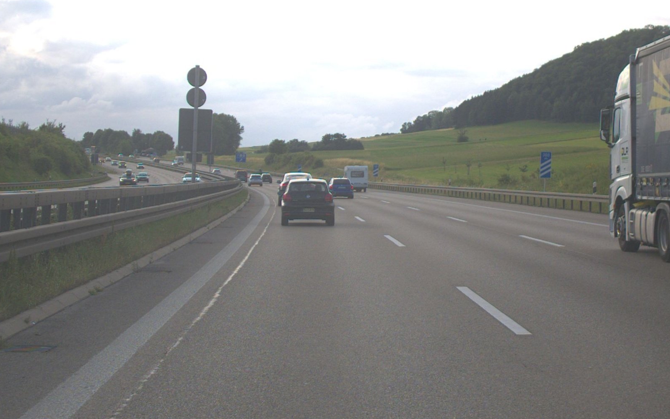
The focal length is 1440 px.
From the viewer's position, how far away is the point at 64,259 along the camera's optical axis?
2011cm

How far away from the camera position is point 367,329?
1445 cm

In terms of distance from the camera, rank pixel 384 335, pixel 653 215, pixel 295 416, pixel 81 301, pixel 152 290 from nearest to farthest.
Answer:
1. pixel 295 416
2. pixel 384 335
3. pixel 81 301
4. pixel 152 290
5. pixel 653 215

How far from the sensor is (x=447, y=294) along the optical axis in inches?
744

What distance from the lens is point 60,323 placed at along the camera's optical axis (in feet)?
48.4

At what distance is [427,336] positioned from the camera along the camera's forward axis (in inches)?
550

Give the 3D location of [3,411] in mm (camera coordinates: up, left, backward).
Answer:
(-1289, 2130, -9257)

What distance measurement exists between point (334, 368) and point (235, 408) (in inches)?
84.2

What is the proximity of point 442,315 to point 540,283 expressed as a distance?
5.27m

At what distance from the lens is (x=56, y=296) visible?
52.8 feet

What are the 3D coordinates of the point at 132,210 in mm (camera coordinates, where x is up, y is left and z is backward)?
(-27, 3965, -28124)

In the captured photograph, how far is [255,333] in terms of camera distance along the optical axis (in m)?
14.1

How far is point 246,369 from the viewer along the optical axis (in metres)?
11.5

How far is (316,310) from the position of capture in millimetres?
16585

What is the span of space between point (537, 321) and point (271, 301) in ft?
12.3

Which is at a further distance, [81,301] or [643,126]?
[643,126]

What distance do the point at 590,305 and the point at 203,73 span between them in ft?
126

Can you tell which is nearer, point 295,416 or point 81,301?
point 295,416

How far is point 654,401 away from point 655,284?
11.0 meters

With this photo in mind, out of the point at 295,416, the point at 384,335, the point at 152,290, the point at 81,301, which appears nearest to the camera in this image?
the point at 295,416

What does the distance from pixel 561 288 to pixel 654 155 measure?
26.7 feet

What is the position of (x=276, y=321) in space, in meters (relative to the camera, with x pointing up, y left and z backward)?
(-1.18, 0.62, -15.19)

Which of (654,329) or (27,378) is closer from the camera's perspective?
(27,378)
